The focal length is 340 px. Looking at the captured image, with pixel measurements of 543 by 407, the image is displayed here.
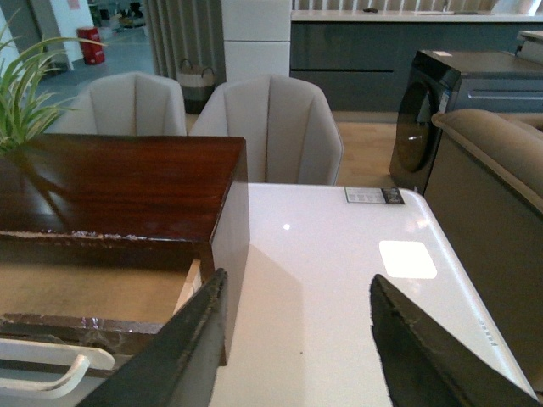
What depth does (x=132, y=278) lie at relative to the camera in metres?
0.403

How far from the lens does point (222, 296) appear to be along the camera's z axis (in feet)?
0.290

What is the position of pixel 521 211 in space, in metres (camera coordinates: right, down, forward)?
(0.816, 0.013, 1.093)

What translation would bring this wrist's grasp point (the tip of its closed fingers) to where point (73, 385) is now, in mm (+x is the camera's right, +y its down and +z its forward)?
(-160, 114, 157)

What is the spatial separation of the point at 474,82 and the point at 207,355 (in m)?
1.705

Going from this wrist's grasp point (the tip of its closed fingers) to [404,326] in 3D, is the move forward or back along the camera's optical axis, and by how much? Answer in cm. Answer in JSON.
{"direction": "back", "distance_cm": 2.5}

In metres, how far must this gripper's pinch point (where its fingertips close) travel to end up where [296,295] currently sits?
0.478

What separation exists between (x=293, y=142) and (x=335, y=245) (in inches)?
20.84

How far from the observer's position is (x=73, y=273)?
0.408m

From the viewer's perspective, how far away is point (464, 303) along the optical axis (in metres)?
0.558

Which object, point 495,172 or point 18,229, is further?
point 495,172

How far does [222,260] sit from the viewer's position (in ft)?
1.242

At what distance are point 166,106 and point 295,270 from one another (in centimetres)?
76.2

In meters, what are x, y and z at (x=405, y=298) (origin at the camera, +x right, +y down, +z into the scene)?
(0.034, 0.023, 0.086)

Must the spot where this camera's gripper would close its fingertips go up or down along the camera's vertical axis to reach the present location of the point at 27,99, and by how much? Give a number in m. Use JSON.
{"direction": "up", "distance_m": 0.227}

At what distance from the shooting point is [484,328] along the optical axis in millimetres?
517

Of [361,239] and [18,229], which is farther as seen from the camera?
[361,239]

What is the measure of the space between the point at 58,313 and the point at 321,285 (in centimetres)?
38.6

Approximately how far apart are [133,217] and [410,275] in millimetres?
485

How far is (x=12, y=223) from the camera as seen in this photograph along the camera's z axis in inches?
13.57

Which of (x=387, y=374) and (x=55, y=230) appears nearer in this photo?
(x=387, y=374)

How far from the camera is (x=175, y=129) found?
1097 mm

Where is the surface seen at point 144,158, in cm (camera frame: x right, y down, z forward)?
(-17.6, -6.7, 46.6)

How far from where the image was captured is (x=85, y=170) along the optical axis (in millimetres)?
441

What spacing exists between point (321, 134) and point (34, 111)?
726 mm

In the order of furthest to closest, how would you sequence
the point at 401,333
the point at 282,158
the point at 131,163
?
the point at 282,158, the point at 131,163, the point at 401,333

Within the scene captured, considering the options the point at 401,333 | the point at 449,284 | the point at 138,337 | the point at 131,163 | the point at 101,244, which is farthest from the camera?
the point at 449,284
